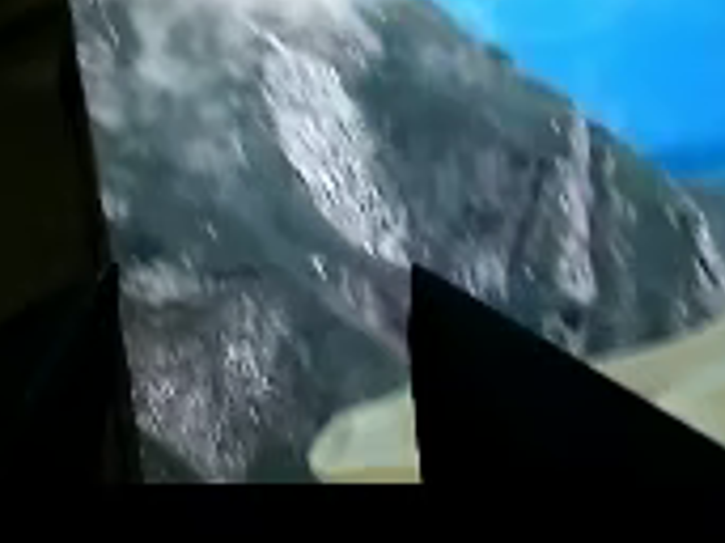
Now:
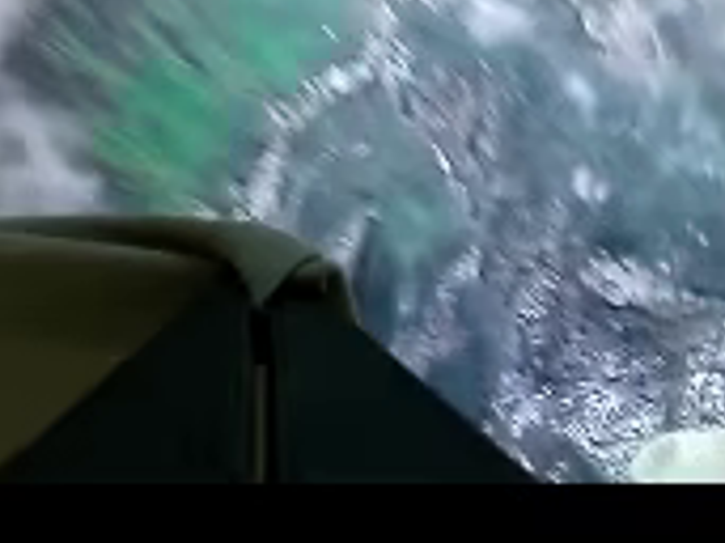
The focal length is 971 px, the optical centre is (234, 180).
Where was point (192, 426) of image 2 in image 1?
on the gripper
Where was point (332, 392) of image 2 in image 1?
on the gripper
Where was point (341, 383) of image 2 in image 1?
on the gripper
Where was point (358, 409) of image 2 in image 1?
on the gripper
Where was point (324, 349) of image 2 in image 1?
on the gripper
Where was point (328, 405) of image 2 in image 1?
on the gripper
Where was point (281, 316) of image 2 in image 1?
on the gripper
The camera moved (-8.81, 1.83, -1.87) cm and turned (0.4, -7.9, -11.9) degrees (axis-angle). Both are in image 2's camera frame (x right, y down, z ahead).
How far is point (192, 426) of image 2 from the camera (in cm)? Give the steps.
In image 1: it moves with the camera, so can't triangulate
Depth by eye ~ 10.8 cm
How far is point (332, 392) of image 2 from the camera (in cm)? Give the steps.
In image 1: it moves with the camera, so can't triangulate
Depth by eye ~ 11.7 cm
